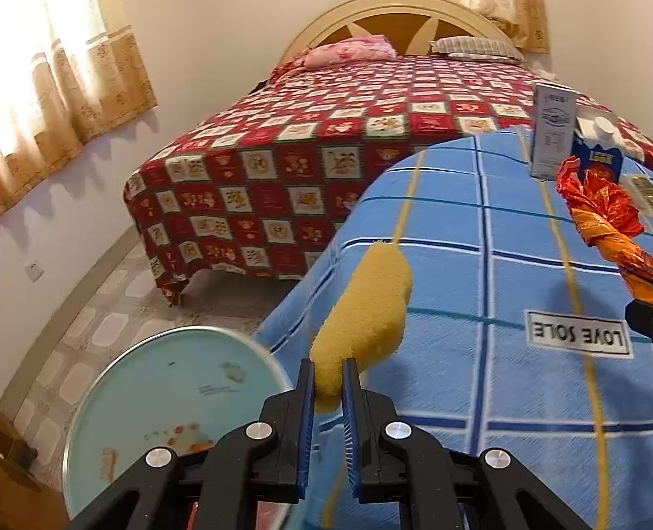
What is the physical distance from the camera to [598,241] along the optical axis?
13.9cm

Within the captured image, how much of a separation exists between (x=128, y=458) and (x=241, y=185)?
2.205 ft

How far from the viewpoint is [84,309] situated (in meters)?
1.336

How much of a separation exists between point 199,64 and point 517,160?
2.630 meters

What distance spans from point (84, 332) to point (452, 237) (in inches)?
62.74

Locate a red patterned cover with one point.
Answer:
(285,170)

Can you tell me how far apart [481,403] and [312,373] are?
0.108 meters

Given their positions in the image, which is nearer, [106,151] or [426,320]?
[426,320]

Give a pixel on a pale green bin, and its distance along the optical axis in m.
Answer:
(159, 401), 0.281 m

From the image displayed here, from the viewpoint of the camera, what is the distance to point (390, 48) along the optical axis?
1.734 meters

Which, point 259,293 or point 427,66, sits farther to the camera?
point 427,66

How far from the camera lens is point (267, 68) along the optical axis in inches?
92.14

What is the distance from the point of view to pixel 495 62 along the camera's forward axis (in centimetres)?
157.1

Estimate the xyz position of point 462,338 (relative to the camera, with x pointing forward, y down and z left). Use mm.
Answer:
(189, 45, -86)

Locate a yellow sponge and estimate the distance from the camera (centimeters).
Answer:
[362, 320], 12.7 centimeters

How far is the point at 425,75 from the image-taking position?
1140mm

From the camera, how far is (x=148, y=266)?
1495 millimetres

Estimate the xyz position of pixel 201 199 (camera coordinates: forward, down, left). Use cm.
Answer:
(84.7, -18.7, 34.7)

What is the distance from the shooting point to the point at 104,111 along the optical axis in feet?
4.378

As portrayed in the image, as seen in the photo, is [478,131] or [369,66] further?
[369,66]

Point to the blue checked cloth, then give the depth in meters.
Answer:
(511, 406), 0.146 meters
